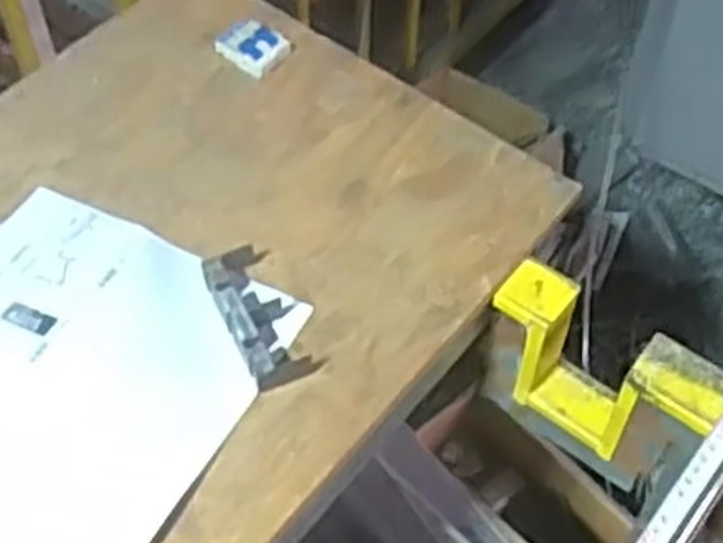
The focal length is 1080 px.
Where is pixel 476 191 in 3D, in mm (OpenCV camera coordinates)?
(80, -56, 754)

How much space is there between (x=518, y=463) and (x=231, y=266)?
2.697 feet

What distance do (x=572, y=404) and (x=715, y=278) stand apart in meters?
1.135

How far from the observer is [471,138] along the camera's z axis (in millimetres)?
790

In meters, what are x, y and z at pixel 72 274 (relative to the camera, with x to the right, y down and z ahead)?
(-0.180, 0.002, 0.695)

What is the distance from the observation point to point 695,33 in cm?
152.8

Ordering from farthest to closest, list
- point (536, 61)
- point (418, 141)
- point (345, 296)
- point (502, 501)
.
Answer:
point (536, 61), point (502, 501), point (418, 141), point (345, 296)

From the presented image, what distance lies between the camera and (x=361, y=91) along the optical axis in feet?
2.658

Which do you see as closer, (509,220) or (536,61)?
(509,220)

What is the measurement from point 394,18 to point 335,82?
0.969 metres

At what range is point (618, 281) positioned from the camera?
5.942 feet

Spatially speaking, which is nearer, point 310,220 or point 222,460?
point 222,460

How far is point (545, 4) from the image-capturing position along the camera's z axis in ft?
7.474

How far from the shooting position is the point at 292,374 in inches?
25.89

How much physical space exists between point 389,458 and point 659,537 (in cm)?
47.3

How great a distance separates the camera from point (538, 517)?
1.399 metres

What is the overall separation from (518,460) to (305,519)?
2.763 ft

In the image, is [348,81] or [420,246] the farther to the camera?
[348,81]

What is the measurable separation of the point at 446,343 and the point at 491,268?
63 millimetres

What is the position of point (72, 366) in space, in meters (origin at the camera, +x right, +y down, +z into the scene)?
(-0.169, 0.056, 0.653)

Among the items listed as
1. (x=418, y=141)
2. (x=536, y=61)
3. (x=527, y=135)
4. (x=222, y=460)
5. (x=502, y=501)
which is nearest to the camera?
(x=222, y=460)

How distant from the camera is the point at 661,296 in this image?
178.6cm

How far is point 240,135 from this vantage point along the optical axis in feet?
2.573
